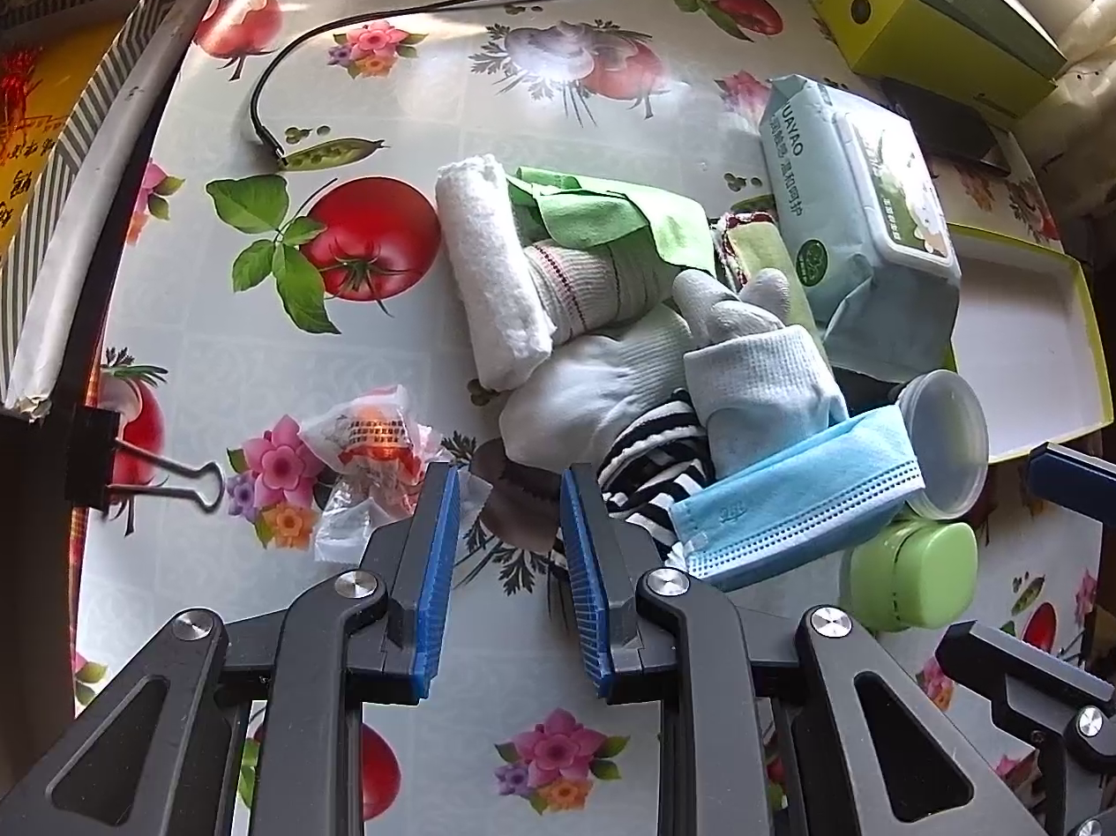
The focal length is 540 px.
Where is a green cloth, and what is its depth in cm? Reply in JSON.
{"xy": [579, 210], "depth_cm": 21.2}
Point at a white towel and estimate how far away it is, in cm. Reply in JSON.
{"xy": [510, 329], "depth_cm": 20.3}
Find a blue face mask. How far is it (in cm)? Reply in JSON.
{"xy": [819, 496], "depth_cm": 14.0}
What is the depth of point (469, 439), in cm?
22.9
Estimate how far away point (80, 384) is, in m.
0.235
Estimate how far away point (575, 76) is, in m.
0.295
